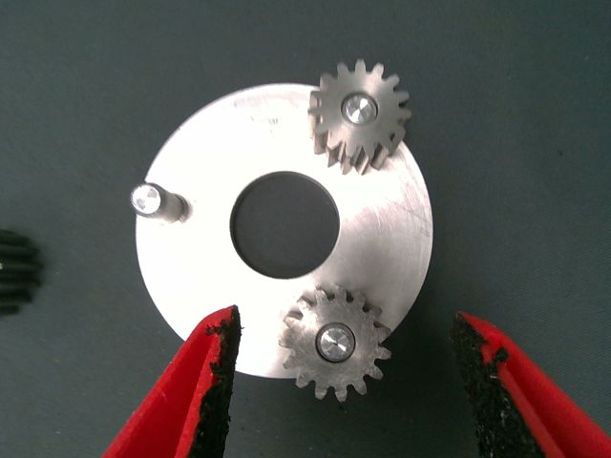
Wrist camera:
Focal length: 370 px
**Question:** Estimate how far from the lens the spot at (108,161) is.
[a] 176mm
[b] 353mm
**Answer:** [a]

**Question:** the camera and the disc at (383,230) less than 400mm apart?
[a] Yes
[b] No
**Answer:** [a]

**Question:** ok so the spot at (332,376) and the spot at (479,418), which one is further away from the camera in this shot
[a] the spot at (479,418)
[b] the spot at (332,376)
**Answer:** [b]

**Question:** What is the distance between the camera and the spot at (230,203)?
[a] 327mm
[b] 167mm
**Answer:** [b]

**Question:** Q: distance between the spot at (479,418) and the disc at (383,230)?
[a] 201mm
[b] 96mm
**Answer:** [b]

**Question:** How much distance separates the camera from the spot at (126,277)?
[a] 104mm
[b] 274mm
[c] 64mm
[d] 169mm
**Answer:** [d]

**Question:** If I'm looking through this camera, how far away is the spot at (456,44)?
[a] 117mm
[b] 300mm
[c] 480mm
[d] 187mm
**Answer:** [d]

